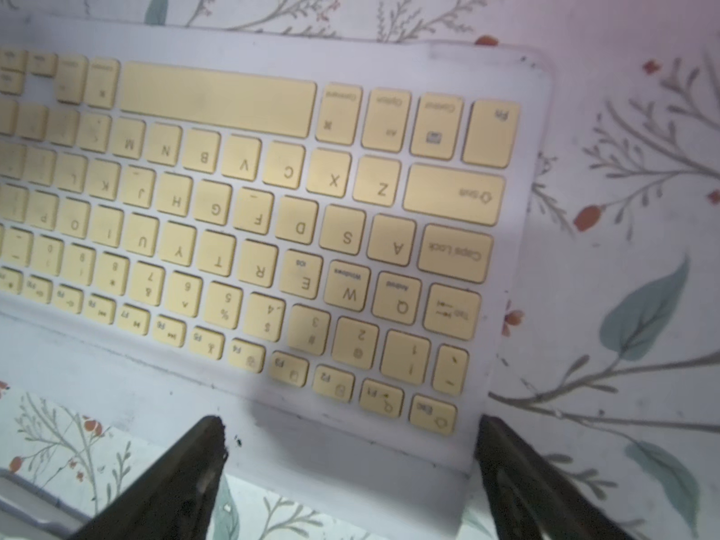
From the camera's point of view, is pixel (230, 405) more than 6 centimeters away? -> Yes
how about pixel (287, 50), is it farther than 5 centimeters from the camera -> Yes
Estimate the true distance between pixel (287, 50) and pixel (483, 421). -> 13.7 centimeters
